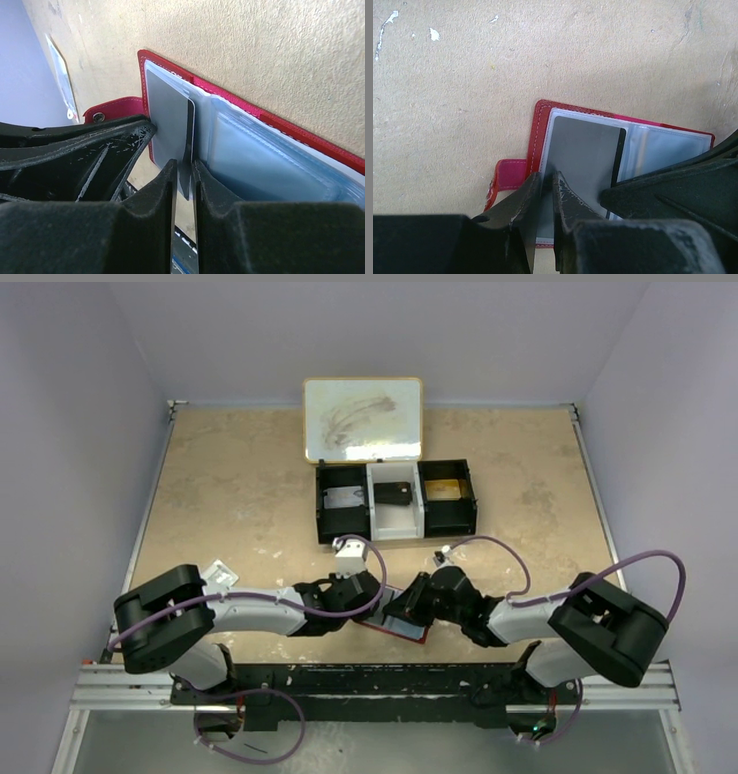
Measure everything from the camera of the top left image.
Q: Which is the shorter reach from the fingertips, the card holder at pixel 273,123 or the credit card at pixel 165,114?
A: The credit card
